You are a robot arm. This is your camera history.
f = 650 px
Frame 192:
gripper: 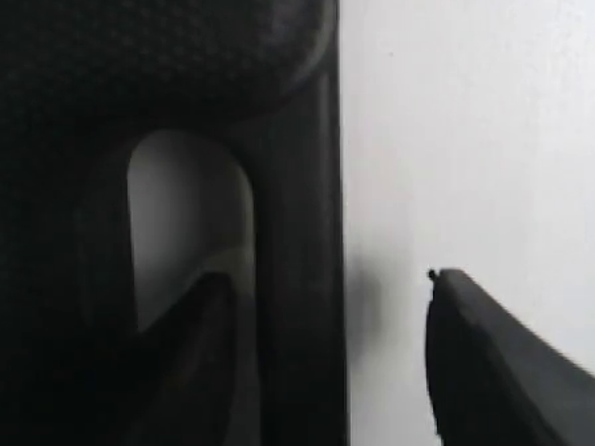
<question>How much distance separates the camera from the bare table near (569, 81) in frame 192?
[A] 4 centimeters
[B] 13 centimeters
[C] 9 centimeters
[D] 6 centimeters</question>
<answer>[B]</answer>
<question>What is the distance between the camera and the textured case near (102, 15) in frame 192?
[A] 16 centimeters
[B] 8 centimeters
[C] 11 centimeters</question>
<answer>[B]</answer>
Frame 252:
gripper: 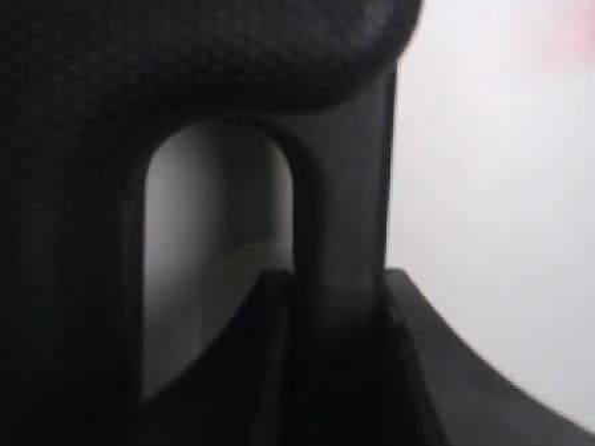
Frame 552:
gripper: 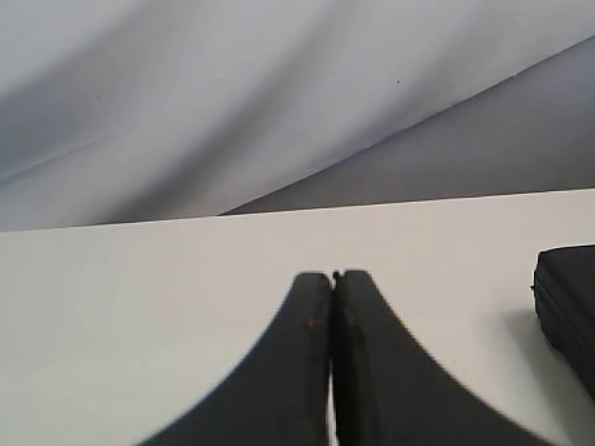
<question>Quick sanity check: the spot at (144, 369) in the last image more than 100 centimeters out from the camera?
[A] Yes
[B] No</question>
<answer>[B]</answer>
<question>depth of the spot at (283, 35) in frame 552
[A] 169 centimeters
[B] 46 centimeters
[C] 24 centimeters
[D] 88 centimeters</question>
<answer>[D]</answer>
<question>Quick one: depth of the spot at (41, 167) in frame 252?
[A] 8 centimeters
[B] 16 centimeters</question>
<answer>[A]</answer>
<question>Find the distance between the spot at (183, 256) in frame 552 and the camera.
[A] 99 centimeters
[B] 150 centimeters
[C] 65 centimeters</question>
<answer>[C]</answer>
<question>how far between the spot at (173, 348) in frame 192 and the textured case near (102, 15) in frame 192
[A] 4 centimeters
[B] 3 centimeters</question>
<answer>[A]</answer>
